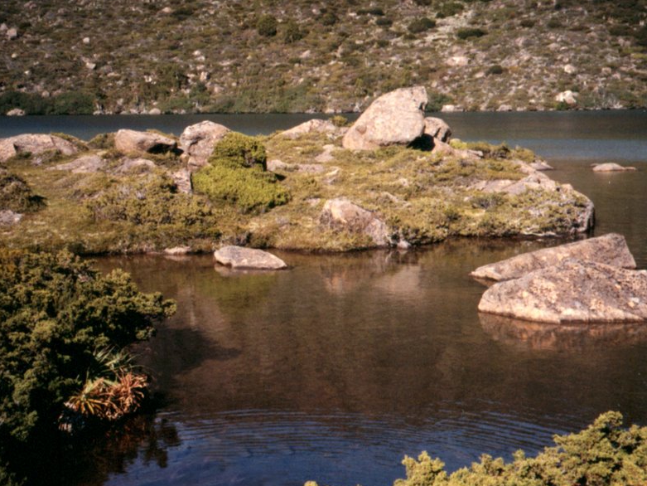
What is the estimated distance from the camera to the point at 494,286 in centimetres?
3067

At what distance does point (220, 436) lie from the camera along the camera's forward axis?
1943 centimetres

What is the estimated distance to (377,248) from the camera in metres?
42.4

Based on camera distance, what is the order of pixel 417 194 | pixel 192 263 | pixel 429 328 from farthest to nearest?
pixel 417 194, pixel 192 263, pixel 429 328

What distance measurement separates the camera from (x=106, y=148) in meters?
65.4

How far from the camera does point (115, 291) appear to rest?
23.2m

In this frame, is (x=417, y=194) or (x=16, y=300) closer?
(x=16, y=300)

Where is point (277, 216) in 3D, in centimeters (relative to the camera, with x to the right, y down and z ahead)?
(-290, -168, 4551)

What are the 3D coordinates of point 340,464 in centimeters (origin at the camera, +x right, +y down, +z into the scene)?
(41, 546, 1794)

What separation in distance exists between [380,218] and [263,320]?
1638cm

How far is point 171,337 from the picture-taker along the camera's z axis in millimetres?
27356

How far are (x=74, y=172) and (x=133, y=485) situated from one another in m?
42.0

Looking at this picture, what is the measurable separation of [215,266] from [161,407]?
58.3 feet

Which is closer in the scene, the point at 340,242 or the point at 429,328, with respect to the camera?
the point at 429,328

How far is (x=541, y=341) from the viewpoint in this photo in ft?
87.3

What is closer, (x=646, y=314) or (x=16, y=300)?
(x=16, y=300)

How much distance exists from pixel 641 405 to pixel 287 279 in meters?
18.1

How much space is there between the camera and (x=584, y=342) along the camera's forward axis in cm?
2649

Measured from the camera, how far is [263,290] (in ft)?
110

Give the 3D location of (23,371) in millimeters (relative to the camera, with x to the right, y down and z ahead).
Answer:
(-7468, 3207, 17831)

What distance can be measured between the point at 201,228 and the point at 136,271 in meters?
5.97

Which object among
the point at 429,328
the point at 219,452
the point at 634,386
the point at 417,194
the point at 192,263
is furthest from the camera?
the point at 417,194

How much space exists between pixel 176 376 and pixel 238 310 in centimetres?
721
